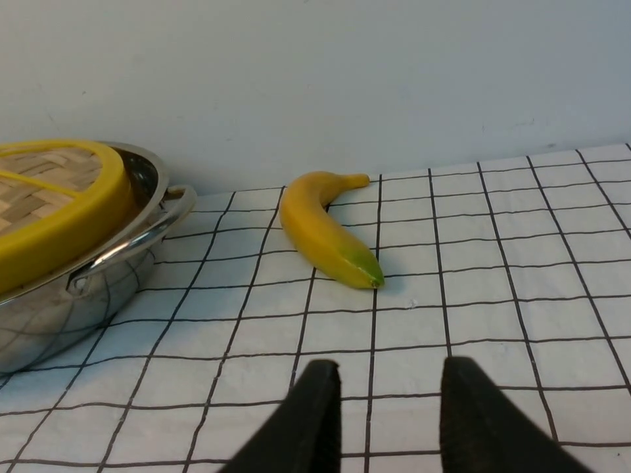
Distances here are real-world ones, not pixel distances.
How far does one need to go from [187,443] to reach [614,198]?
14.91 inches

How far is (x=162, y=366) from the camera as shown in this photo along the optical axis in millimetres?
390

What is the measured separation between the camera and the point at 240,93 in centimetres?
53.7

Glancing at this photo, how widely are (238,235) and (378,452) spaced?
0.259m

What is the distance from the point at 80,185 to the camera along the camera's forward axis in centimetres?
42.0

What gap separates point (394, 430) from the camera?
31.9 centimetres

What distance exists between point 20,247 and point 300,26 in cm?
27.8

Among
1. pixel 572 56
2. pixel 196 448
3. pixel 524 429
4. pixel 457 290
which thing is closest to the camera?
pixel 524 429

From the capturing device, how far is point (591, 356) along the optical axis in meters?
0.338

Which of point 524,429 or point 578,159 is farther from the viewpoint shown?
point 578,159

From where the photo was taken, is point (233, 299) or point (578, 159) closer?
point (233, 299)

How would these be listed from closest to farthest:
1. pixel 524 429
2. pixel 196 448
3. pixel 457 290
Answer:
pixel 524 429
pixel 196 448
pixel 457 290

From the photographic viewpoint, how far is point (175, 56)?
52.1 cm

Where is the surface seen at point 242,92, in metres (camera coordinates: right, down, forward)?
(-0.063, -0.127, 0.536)

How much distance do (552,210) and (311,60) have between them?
9.43 inches

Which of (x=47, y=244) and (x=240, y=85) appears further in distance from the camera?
(x=240, y=85)

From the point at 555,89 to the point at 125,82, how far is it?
37.9 cm

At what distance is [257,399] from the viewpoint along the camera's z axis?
13.76 inches

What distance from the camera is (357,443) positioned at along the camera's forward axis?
1.033 ft

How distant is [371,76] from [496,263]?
0.203m

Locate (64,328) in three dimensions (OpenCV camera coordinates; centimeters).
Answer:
(-16.0, 5.9, 39.8)

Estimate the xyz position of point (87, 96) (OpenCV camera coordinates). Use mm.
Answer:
(-198, -123, 546)

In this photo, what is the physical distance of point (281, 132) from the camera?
55.7cm
